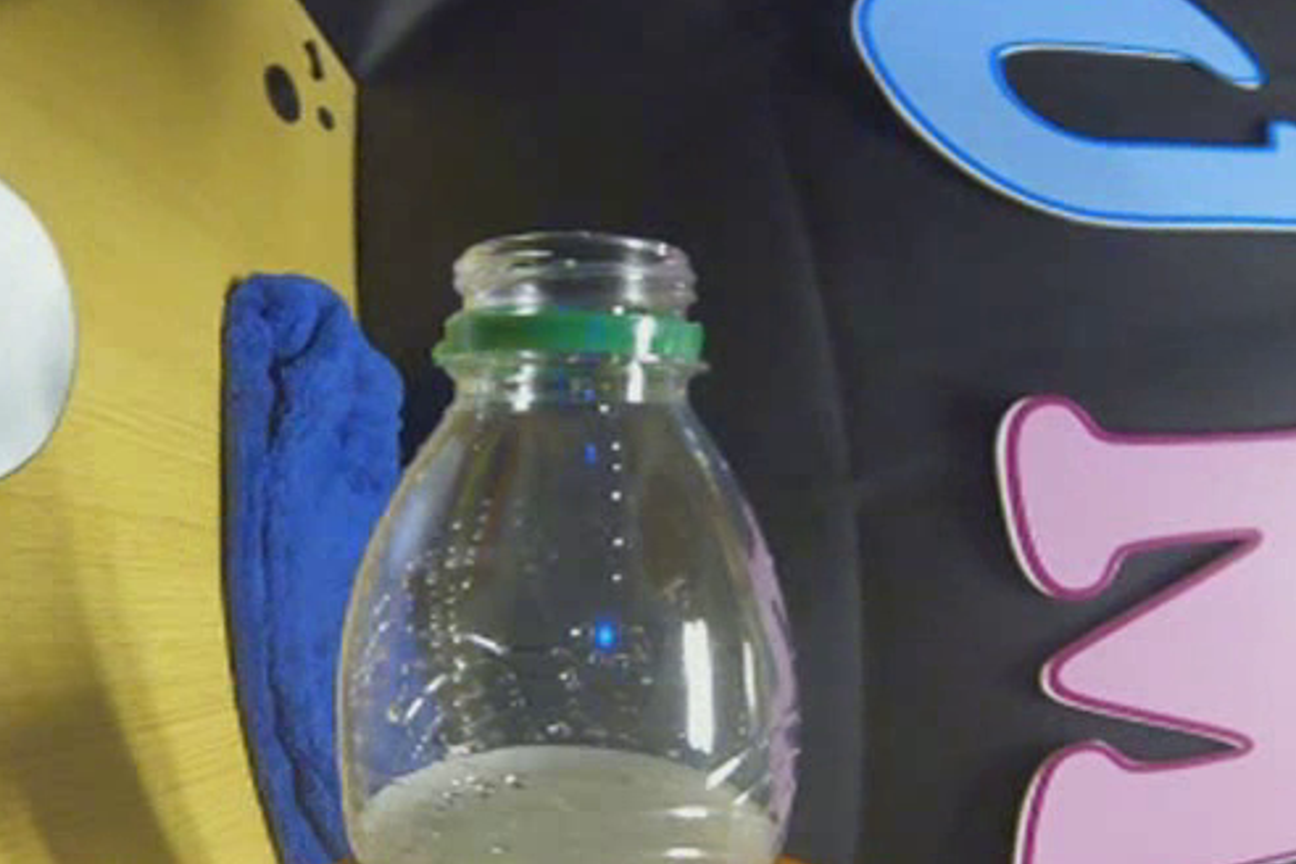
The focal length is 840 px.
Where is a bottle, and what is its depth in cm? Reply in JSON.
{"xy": [565, 678], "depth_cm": 9.6}
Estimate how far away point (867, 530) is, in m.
0.468
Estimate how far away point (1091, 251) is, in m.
0.407
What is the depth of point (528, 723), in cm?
9.7
